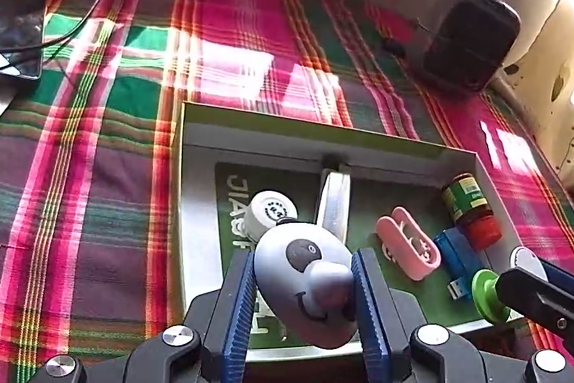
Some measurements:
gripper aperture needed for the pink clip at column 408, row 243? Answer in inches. about 1.2in
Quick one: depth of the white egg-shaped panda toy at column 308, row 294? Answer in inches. about 4.4in
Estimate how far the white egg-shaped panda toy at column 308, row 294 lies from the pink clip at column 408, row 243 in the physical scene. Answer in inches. about 5.7in
